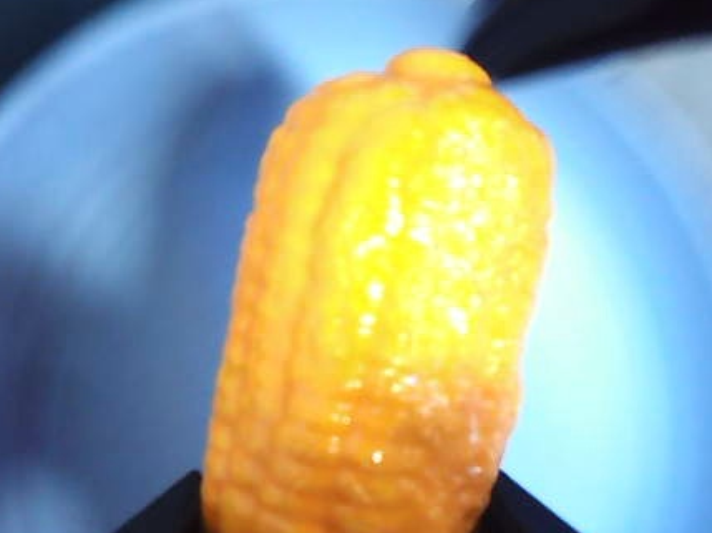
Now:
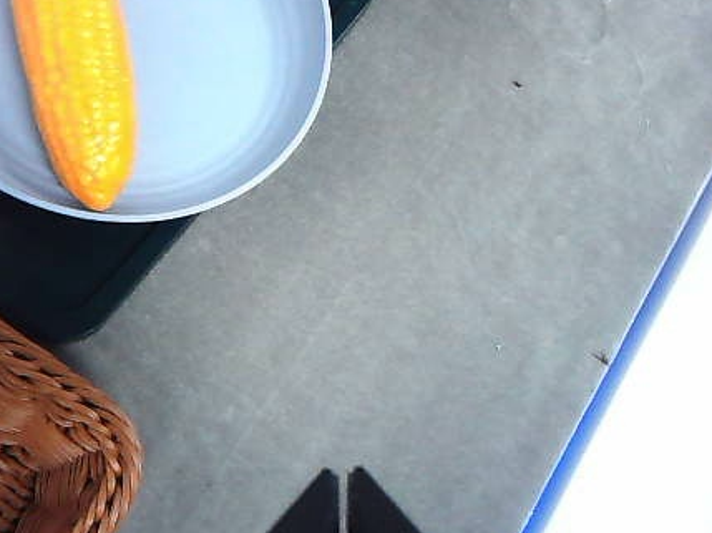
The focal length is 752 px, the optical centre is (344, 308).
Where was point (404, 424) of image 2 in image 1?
out of view
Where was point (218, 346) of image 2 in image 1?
hidden
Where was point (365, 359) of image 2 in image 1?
hidden
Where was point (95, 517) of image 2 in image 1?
out of view
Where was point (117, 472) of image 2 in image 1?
out of view
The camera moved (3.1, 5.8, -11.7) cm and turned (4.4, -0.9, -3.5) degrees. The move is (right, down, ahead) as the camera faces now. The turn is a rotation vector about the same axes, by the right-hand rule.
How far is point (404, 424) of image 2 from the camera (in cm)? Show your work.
In image 1: out of view, so can't triangulate
Depth ~ 38.2 cm
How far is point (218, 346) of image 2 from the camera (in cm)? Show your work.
In image 1: hidden, so can't triangulate
Depth ~ 36.7 cm
